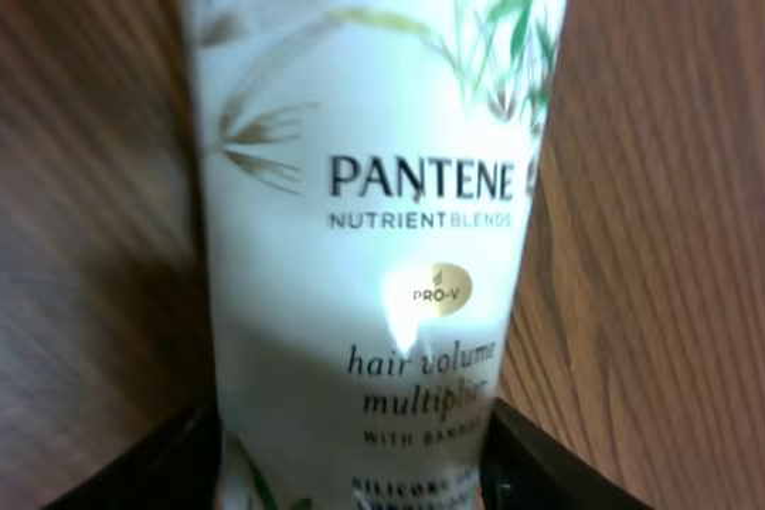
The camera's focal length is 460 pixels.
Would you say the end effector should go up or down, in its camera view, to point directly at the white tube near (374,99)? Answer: Up.
